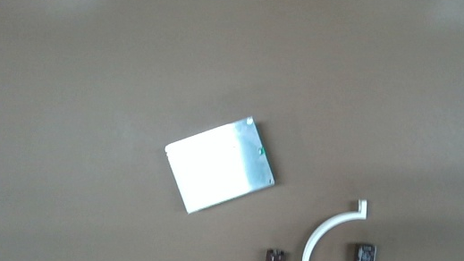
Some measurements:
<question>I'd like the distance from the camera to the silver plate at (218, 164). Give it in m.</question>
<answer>approximately 0.484 metres</answer>
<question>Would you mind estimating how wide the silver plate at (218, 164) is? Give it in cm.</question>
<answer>approximately 13.2 centimetres</answer>
